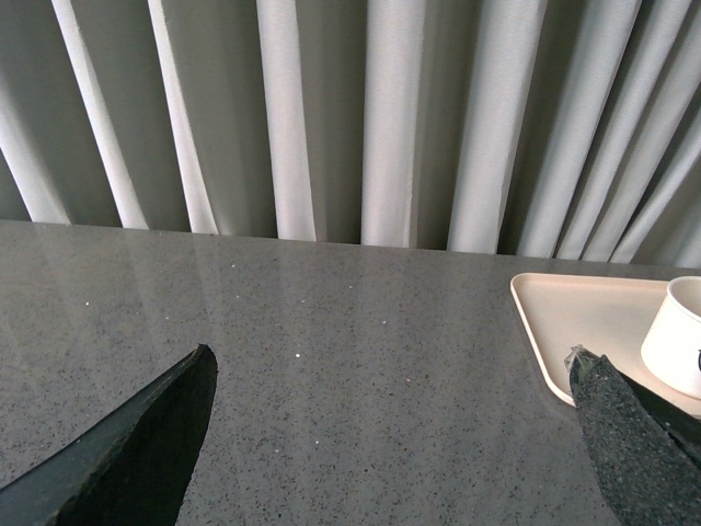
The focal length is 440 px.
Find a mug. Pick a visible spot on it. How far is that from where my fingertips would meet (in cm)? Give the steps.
Where the fingertips would meet: pixel (388, 361), depth: about 10.2 cm
Mug: pixel (670, 350), depth: about 39.9 cm
Forward = object depth - fingertip depth = 39.9 - 10.2 = 29.7 cm
Right of the fingertips: about 28.7 cm
Down from the fingertips: about 5.3 cm
Total distance = sqrt(forward^2 + right^2 + down^2) = sqrt(29.7^2 + 28.7^2 + 5.3^2) = 41.6 cm
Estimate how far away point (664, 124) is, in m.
0.51
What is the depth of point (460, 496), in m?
0.33
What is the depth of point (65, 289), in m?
0.56
